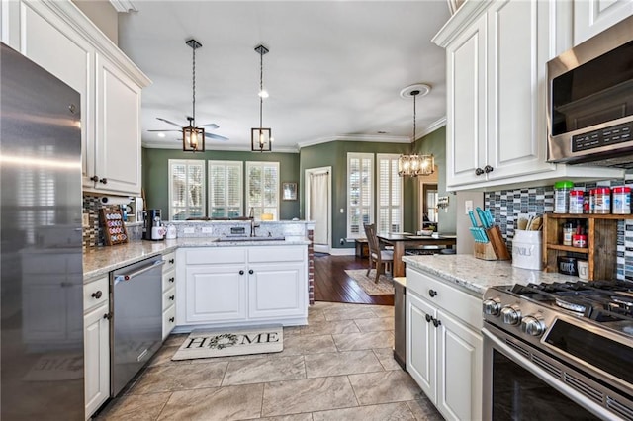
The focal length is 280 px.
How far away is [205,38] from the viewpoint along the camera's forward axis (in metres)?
2.99

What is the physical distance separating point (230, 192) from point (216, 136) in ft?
8.04

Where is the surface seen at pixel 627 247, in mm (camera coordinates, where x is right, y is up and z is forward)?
(1349, -161, 1224)

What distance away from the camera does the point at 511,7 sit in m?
1.38

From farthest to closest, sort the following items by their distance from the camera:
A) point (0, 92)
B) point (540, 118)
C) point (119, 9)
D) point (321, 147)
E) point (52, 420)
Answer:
point (321, 147) > point (119, 9) > point (540, 118) > point (52, 420) > point (0, 92)

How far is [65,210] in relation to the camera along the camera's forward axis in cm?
111

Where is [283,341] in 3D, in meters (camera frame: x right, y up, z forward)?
(-0.30, -1.18, 2.55)

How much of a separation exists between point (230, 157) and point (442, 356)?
790 centimetres

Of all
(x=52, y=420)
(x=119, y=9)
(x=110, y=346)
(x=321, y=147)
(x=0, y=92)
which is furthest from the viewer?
(x=321, y=147)

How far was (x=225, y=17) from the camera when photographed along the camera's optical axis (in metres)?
2.66

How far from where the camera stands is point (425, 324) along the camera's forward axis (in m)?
1.64

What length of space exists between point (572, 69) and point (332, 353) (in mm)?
2308

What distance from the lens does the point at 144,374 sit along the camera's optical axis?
206 centimetres

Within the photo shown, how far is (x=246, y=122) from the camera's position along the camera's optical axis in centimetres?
597

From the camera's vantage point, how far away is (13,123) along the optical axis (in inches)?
34.2

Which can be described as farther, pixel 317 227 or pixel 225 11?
pixel 317 227

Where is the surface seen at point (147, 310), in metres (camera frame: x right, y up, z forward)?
(-1.23, -0.73, 2.06)

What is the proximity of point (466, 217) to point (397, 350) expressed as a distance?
1.19 meters

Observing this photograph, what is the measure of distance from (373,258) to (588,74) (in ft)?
14.1

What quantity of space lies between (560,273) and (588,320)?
2.74 ft

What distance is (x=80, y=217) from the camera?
1.22m

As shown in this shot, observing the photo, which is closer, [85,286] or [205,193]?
[85,286]
